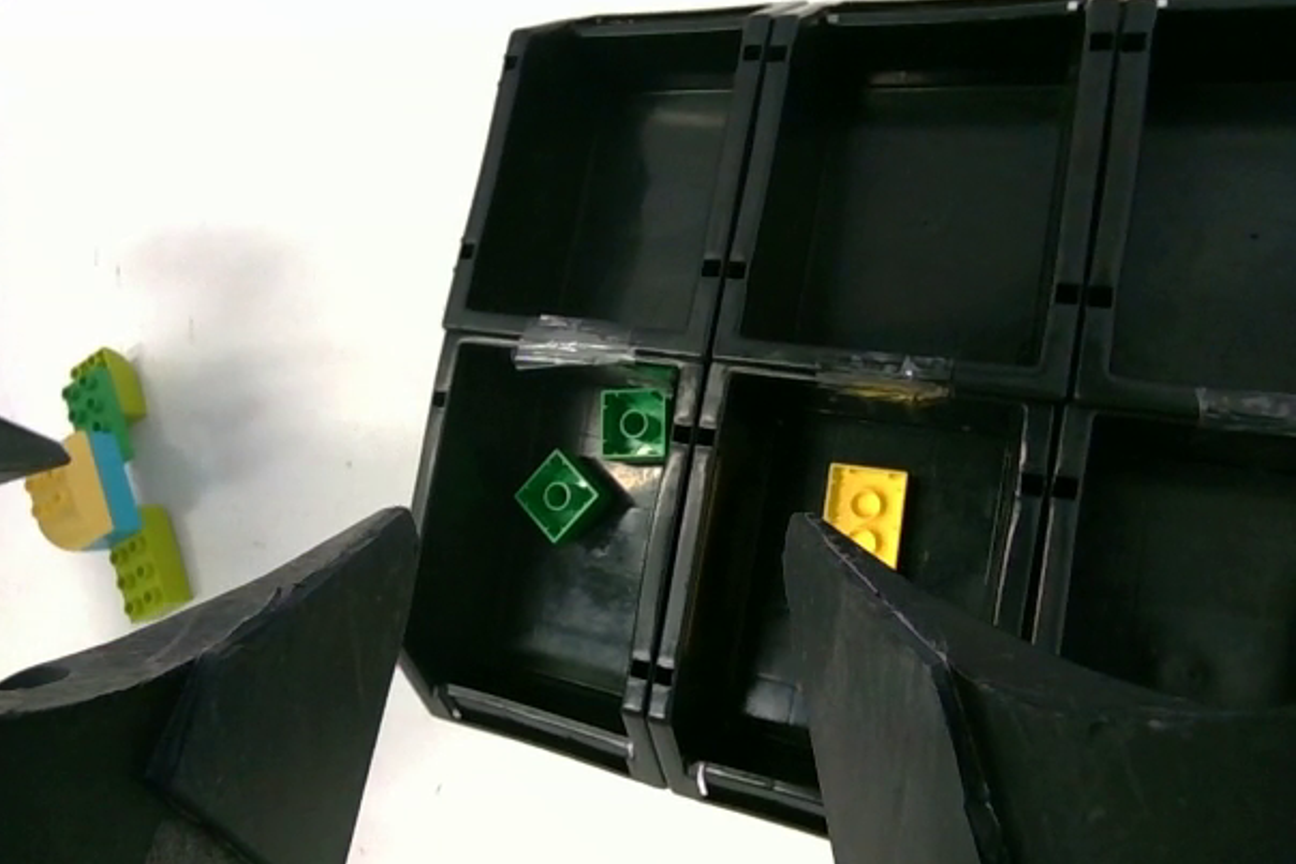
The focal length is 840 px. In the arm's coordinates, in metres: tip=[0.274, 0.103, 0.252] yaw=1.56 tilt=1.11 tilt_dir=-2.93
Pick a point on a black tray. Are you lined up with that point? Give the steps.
Black tray: at (749, 198)
Where the gripper would land, going straight down: (844, 563)
Error right in the picture ≈ -0.014 m
Error up in the picture ≈ 0.135 m
Picture right, in the arm's axes = (cos(yaw), sin(yaw)) = (cos(1.56), sin(1.56)) = (0.011, 1.000)
Picture up, in the arm's axes = (-sin(yaw), cos(yaw)) = (-1.000, 0.011)
Move = error right · picture right + error up · picture up = -0.014 · (0.011, 1.000) + 0.135 · (-1.000, 0.011) = (-0.135, -0.013) m
New position = tip + move = (0.274, 0.103) + (-0.135, -0.013) = (0.139, 0.090) m
Length of the move = √((-0.135)² + (-0.013)²) = 0.136 m
Lined up (within 0.02 m)? 0.136 ≥ 0.02, so no
